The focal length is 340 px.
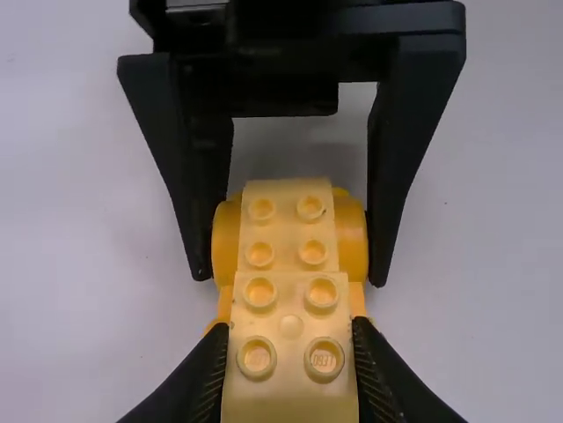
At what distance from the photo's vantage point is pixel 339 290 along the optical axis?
9.0 cm

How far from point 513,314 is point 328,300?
0.288ft

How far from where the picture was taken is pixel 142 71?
0.331 feet

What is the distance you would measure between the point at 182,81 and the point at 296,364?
8.9 cm

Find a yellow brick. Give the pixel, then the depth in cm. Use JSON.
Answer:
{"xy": [290, 380], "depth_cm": 8.0}

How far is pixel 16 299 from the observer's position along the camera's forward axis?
0.143 meters

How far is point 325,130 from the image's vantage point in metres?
0.185

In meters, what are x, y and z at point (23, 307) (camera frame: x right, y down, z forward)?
(-0.110, 0.038, 0.141)

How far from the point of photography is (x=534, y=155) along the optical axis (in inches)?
6.72

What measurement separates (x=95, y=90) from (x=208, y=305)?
0.161m

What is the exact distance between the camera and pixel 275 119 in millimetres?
191

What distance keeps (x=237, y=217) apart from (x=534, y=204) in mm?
136

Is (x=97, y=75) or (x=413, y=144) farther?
(x=97, y=75)

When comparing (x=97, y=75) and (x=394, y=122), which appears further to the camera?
(x=97, y=75)

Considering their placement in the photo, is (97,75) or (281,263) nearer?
(281,263)

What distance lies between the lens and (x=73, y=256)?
152 mm

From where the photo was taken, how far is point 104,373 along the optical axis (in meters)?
0.126

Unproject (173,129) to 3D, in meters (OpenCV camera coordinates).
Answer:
(-0.036, -0.027, 0.106)
